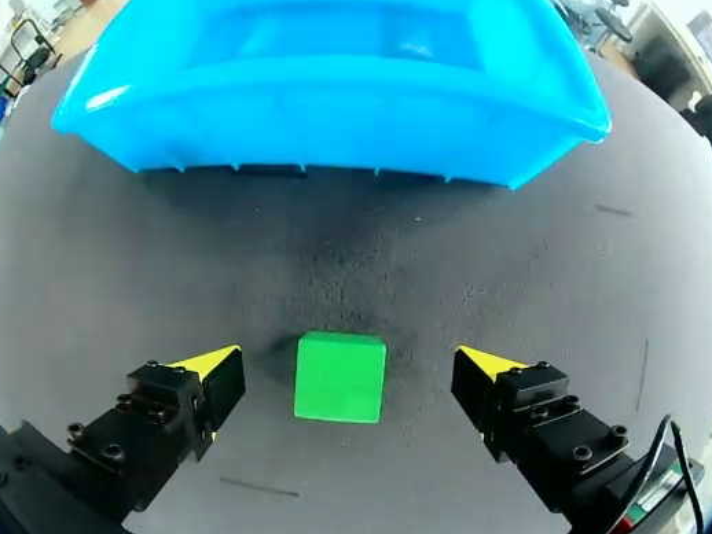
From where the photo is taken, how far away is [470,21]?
14.1cm

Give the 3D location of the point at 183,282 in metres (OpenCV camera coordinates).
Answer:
(-0.085, 0.008, 0.126)

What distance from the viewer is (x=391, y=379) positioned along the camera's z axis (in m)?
0.120

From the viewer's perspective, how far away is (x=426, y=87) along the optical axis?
6.5cm

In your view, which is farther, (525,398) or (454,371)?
(454,371)

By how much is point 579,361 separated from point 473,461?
7.9 centimetres

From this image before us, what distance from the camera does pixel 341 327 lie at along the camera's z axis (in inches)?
4.86

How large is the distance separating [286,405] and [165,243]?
10.1cm

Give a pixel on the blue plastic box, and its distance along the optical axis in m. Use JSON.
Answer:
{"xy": [319, 124], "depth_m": 0.093}

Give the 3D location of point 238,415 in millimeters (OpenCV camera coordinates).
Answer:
(-55, 71, 117)

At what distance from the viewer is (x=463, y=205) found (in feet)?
0.427

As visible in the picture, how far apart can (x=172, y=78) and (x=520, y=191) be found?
159 millimetres

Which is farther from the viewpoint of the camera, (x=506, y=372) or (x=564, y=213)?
(x=564, y=213)

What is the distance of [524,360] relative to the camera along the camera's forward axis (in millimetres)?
121

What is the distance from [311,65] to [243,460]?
0.165 m

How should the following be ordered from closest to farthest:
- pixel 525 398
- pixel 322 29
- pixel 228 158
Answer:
pixel 525 398
pixel 228 158
pixel 322 29

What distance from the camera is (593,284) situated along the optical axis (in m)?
0.126

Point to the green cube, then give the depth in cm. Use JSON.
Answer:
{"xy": [338, 376], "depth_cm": 9.4}

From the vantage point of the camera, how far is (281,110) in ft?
0.274
